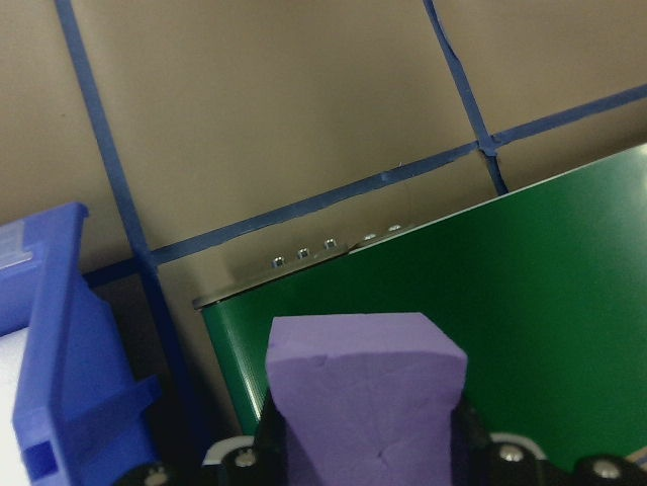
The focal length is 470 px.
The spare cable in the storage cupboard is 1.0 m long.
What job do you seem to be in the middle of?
Picking up or moving a block
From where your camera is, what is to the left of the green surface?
A blue plastic container is to the left of the green surface.
Compare the depth of the surface at [401, 422] and the surface at [144, 391]; which is closer to the camera?
The surface at [401, 422].
Looking from the camera, how much further away is the surface at [245, 230] than the surface at [337, 362]?
Roughly 169 millimeters.
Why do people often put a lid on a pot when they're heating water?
A lid keeps the heat and steam in, so the water boils sooner.
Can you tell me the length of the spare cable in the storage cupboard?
1.0 m
The surface at [108, 310] or the surface at [480, 274], which one's closer?
The surface at [480, 274].
Tell me how far into the scene the purple block near [364, 394] sits, measured from the camera.
Roughly 133 millimeters.
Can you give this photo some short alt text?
A wrist-camera view of a purple block in front of a smooth green surface, with a blue plastic container at the left and a tan floor marked by blue lines.
